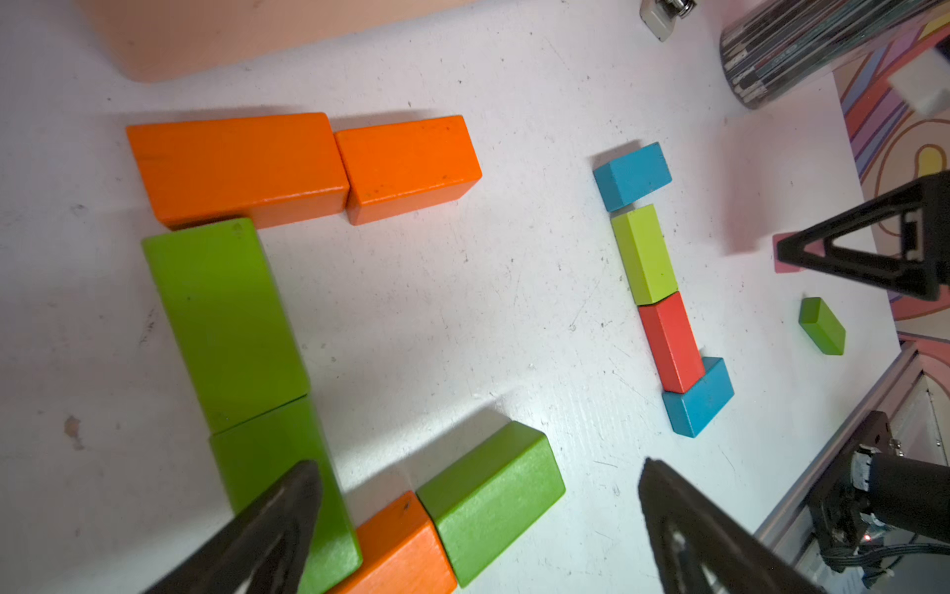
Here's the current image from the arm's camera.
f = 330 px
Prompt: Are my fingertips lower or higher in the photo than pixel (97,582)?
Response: Higher

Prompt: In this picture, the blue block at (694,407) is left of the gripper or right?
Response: Right

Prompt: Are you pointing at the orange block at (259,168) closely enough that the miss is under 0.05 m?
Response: No

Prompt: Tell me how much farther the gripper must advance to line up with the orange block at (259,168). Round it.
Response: About 6 cm

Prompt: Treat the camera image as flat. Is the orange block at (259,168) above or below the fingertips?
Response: Above

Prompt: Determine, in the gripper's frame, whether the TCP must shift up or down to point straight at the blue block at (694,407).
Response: Down

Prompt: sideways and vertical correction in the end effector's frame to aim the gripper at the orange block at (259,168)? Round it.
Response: Left 7 cm, up 7 cm

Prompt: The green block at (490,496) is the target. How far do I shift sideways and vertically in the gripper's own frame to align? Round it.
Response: Right 1 cm, down 5 cm

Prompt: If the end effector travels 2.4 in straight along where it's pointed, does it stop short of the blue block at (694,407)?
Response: Yes

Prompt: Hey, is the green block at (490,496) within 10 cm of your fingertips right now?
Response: Yes

